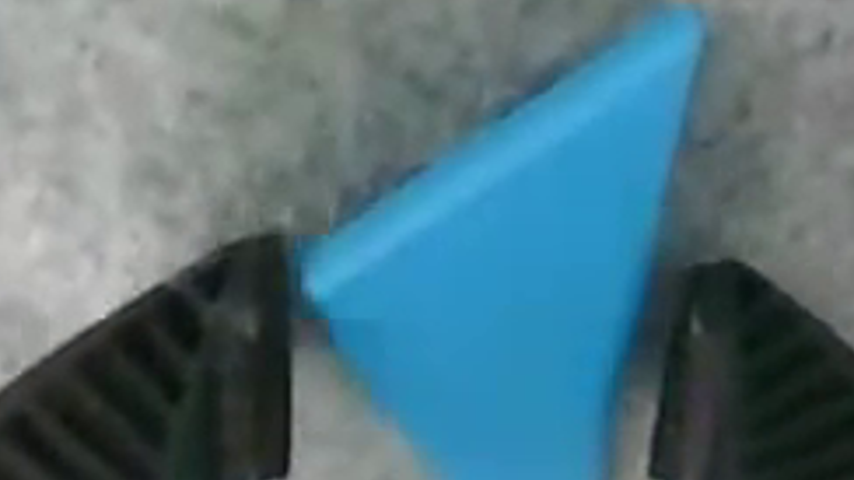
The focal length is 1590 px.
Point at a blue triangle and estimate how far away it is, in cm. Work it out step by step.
Position in the image: (505, 250)
Edges: (299, 255), (637, 328)
Size in the image = sqrt((637 - 299)**2 + (328 - 255)**2) = 346 px
True size ~ 2.6 cm
Depth = focal length * true size / size in the image = 1590 * 2.6 / 346 = 11.9 cm
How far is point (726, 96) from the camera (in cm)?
12.1
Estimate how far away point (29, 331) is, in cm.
12.4
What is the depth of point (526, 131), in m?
0.115
